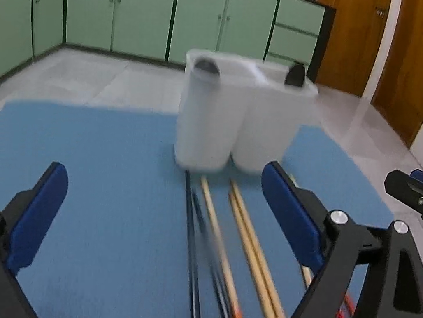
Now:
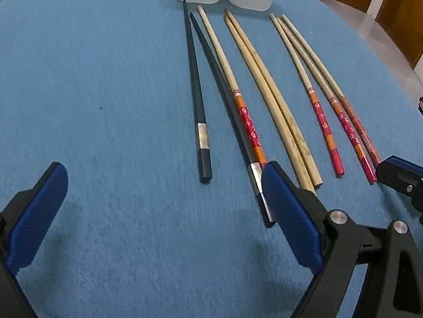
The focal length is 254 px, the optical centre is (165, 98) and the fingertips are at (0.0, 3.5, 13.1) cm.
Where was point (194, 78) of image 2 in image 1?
[193, 293]
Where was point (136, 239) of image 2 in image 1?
out of view
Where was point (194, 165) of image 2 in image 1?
out of view
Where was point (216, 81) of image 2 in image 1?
[215, 291]
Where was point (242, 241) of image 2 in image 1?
out of view
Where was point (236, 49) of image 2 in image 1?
[238, 241]
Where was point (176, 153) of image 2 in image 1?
out of view
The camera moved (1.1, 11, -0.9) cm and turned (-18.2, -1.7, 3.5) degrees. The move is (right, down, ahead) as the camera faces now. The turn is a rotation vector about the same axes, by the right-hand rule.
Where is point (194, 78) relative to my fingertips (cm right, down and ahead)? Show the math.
Match in image 1: (193, 293)
Lens distortion: too large to triangulate
Depth by eye ≈ 20.5 cm
Right of the camera = (x - centre x) · depth / focal length = (194 - 165) · 20.5 / 254 = 2.3 cm
Down from the camera = (y - centre y) · depth / focal length = (78 - 98) · 20.5 / 254 = -1.6 cm
Offset = (right, down, depth) - fingertips = (2.3, -1.6, 20.5) - (0.0, 3.5, 13.1) = (2.3, -5.1, 7.4) cm
Between the fingers? no
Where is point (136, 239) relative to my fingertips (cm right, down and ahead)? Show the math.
Match in image 1: out of view, so can't triangulate
Depth by eye ≈ 11.7 cm
Right of the camera ≈ -1.5 cm
Down from the camera ≈ 7.3 cm
Offset = (right, down, depth) - fingertips = (-1.5, 7.3, 11.7) - (0.0, 3.5, 13.1) = (-1.5, 3.8, -1.4) cm
Between the fingers? no
